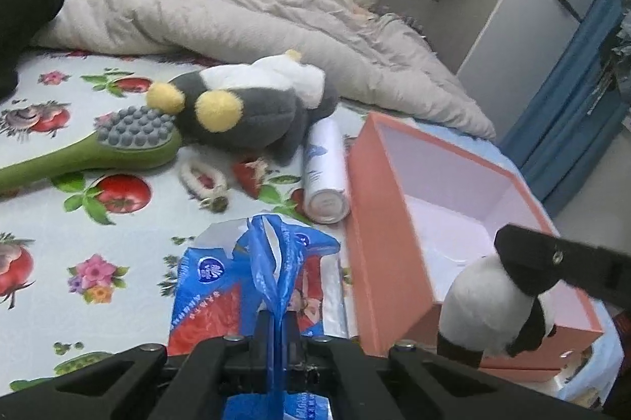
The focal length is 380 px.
**For this image, determine the depth of the grey penguin plush seen at x=249, y=109.**
About 429 mm.

**How wide is the white spray can seen at x=325, y=177 from the gripper's point of view?**
Close to 61 mm.

**The pink box seen at x=385, y=238 is how far from the grey duvet seen at x=238, y=15?**
Roughly 572 mm in a straight line.

**Of the grey duvet seen at x=238, y=15 and the red packet seen at x=251, y=170, which sits deeper in the scene?**
The grey duvet.

